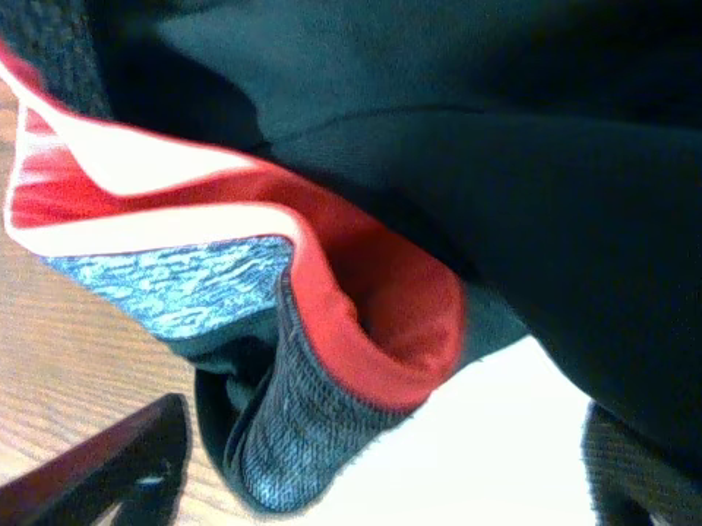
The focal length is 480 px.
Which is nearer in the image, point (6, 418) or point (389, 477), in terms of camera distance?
point (389, 477)

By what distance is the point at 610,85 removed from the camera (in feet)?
0.35

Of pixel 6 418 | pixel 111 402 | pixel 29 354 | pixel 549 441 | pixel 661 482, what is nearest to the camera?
pixel 661 482

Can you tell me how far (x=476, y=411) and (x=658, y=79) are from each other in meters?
0.10

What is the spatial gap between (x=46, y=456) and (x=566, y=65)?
0.33 m

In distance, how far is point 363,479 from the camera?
17.4 cm

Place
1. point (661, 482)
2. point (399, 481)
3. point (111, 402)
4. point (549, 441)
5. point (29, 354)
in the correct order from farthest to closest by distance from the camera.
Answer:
point (29, 354), point (111, 402), point (399, 481), point (549, 441), point (661, 482)

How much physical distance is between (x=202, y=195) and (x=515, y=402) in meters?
0.11

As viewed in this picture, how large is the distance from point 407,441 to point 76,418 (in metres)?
0.20

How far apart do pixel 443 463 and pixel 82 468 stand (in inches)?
4.64

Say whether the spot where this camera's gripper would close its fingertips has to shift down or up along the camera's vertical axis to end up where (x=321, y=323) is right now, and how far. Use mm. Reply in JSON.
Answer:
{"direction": "up", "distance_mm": 24}

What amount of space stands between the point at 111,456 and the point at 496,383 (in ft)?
0.35

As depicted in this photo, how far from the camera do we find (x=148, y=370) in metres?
0.23

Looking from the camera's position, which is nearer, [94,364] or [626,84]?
[626,84]

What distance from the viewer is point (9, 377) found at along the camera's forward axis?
292 millimetres

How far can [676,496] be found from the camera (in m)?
0.06

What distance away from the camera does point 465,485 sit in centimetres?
15.3

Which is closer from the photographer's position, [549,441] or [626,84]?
[626,84]

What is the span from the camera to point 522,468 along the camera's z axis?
0.466 feet

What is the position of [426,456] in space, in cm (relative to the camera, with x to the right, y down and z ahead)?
(2.6, 6.5, 15.9)

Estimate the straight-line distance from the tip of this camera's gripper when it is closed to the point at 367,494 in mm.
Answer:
94

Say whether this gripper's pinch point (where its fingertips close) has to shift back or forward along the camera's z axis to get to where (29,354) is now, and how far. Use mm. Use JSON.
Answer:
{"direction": "forward", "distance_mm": 180}

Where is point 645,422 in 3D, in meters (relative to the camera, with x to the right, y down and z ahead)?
(0.055, 0.030, 0.084)

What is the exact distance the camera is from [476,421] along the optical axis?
14.8 cm

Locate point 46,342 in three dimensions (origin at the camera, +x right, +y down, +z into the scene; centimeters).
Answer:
(-16.3, 4.3, 26.5)

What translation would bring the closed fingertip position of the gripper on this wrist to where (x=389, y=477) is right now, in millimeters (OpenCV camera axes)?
(7, 41, 73)

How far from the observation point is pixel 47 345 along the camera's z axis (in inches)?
10.43
